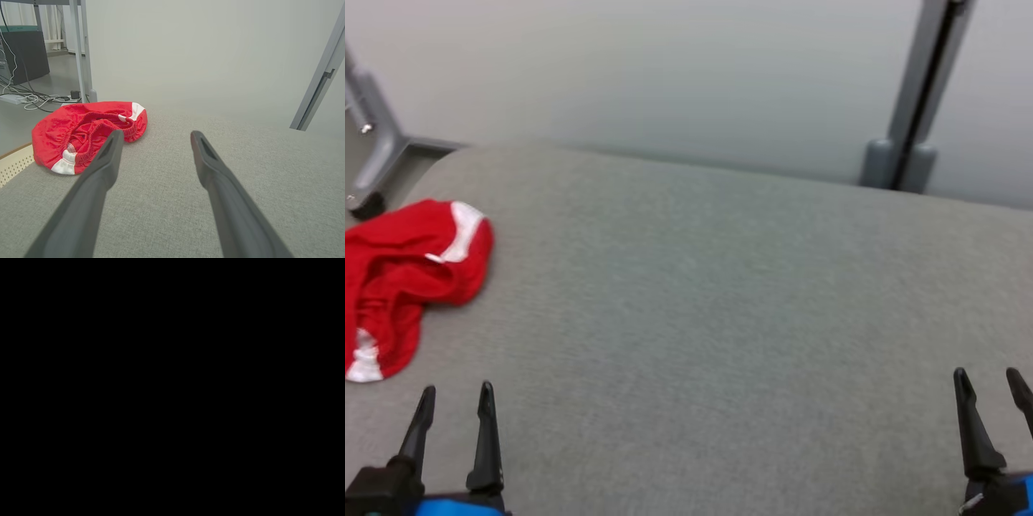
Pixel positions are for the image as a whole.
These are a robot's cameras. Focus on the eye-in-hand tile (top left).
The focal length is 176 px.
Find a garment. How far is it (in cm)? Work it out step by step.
Location: (82, 134)
Edge pixels: (35, 161), (134, 102)
Apparent span = √((134 - 35)² + (161 - 102)²) = 115 px
Real span ≈ 23.2 cm
Depth = focal length × real span / apparent span = 176 × 23.2 / 115 = 35.5 cm
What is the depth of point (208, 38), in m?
0.69
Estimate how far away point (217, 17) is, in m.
0.65
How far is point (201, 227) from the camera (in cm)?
20.9
